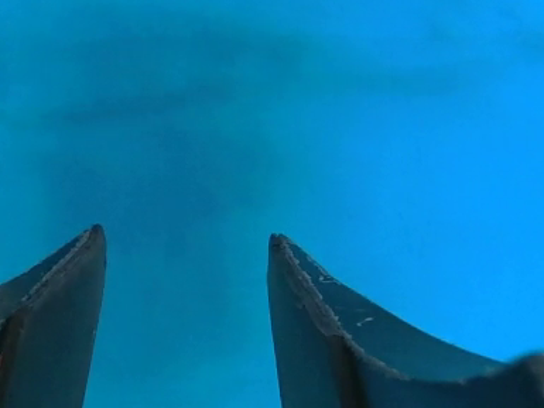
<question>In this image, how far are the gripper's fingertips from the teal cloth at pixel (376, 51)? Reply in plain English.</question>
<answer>Right now, the teal cloth at pixel (376, 51) is 11.0 cm from the gripper tips.</answer>
